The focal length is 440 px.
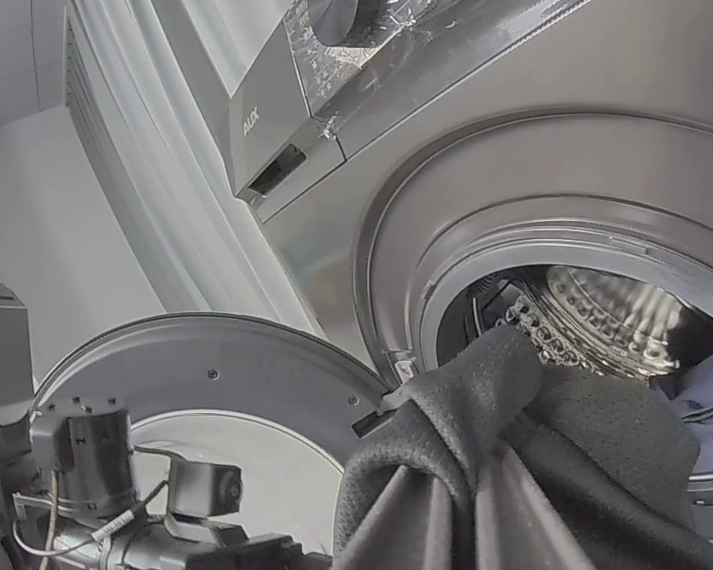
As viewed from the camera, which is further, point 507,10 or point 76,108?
point 76,108

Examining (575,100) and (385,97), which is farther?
(385,97)

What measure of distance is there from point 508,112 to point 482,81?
21 millimetres

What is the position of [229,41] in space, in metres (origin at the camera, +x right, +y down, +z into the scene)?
(-0.441, -0.764, 1.300)

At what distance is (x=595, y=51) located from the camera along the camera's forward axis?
0.495 ft

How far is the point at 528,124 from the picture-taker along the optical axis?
0.202 m

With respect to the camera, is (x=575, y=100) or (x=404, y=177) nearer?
(x=575, y=100)

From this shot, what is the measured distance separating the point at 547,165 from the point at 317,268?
27.7 centimetres

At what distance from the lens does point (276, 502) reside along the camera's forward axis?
416 mm

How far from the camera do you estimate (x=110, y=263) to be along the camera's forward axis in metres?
3.952

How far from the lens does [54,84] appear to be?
368.5 centimetres

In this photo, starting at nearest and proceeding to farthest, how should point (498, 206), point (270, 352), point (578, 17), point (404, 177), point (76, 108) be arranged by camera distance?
point (578, 17)
point (498, 206)
point (404, 177)
point (270, 352)
point (76, 108)

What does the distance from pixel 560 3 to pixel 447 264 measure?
189 millimetres

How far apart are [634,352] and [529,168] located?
0.505 meters

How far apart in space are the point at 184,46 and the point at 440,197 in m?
1.683

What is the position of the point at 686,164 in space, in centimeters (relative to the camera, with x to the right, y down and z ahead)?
(14.3, -4.9, 15.3)

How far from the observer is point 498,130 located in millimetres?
218

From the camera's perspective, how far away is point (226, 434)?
16.42 inches

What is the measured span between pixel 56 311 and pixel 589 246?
4.465 m

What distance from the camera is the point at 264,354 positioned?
411 millimetres

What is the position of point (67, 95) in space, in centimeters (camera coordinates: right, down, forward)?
(-298.1, -173.9, 389.8)

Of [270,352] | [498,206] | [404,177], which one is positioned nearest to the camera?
[498,206]

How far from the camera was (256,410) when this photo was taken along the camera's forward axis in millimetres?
418
